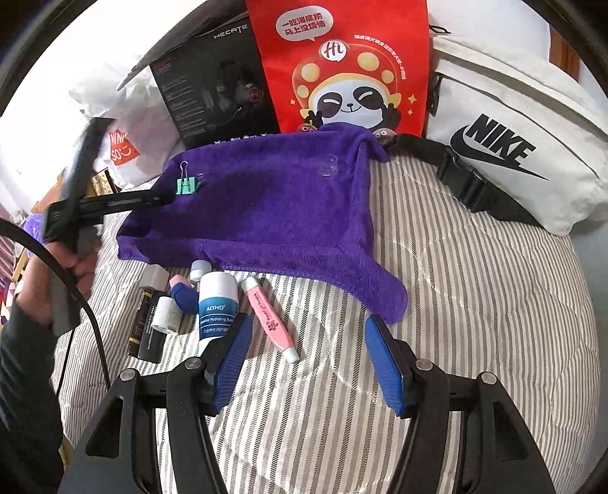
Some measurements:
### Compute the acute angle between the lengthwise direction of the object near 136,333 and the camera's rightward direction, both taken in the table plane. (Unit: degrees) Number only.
88

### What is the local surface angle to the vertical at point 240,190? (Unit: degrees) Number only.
89

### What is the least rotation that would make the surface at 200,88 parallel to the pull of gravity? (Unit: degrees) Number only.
0

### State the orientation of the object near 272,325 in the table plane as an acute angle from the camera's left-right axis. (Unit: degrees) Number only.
58

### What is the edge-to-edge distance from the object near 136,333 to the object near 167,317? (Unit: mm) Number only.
23

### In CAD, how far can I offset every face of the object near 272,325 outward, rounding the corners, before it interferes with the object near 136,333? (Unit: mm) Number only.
113

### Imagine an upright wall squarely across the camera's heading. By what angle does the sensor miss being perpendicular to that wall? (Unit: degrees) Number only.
38

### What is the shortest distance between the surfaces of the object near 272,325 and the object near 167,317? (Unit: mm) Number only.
69

